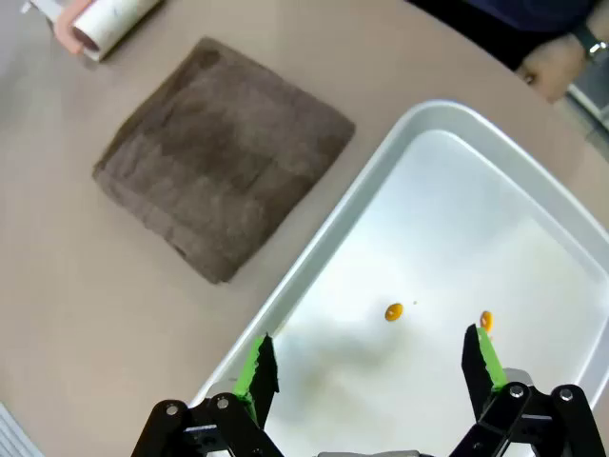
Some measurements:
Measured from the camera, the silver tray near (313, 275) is 24.1 centimetres away.
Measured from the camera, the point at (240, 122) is 25.7 centimetres away.
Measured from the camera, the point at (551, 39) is 30.0 centimetres away.
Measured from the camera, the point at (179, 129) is 25.6 centimetres away.
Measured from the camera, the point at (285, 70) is 27.4 centimetres away.
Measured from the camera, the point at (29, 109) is 28.0 centimetres away.
